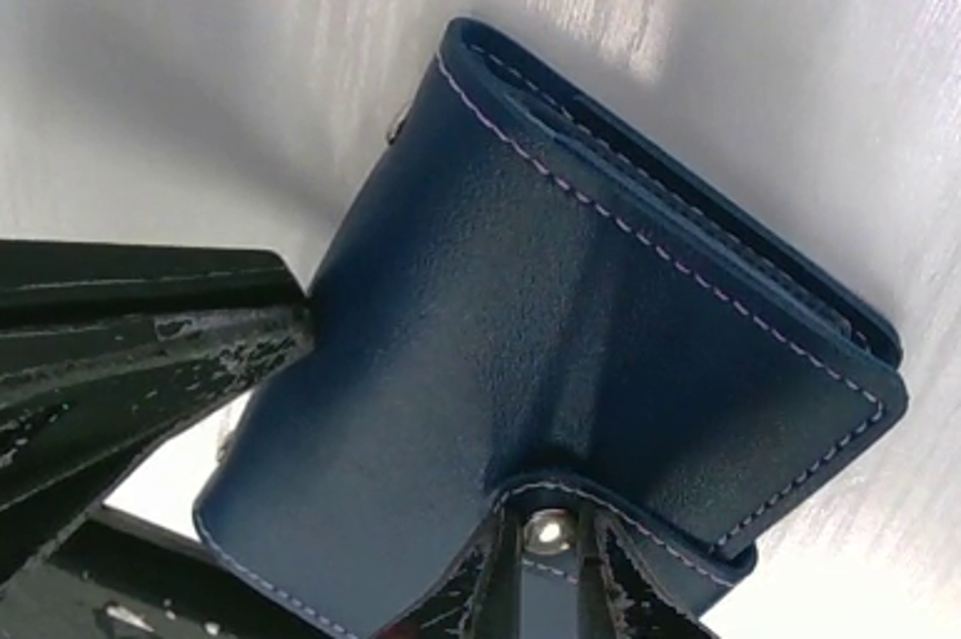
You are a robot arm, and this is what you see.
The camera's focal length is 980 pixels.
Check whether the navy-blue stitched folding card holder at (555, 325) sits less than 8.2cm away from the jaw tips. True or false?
True.
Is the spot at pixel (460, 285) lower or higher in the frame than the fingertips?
Higher.
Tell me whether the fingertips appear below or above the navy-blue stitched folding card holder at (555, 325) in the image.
Below.
